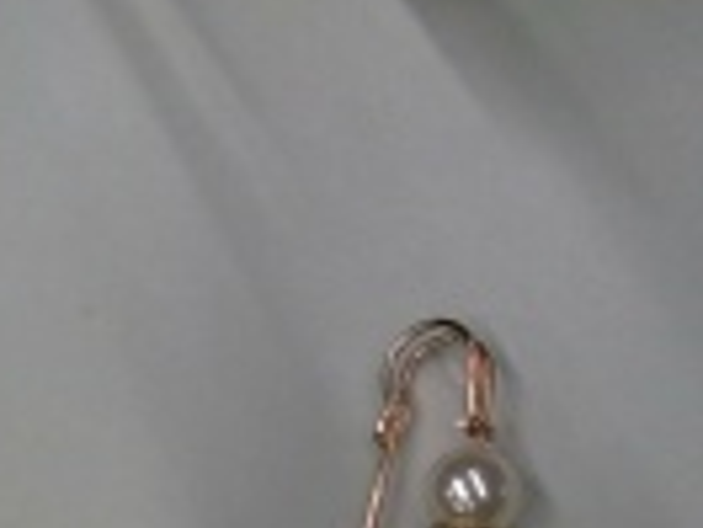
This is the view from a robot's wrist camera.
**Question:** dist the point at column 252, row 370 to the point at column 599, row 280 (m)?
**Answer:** 0.049 m.

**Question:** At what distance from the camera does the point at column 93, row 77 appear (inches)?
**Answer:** 7.3 in.

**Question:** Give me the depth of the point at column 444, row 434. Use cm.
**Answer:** 15.2 cm.

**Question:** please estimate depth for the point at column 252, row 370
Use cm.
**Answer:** 16.0 cm.

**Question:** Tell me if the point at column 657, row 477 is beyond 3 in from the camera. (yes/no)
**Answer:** Yes.

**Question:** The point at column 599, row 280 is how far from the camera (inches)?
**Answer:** 6.2 in.

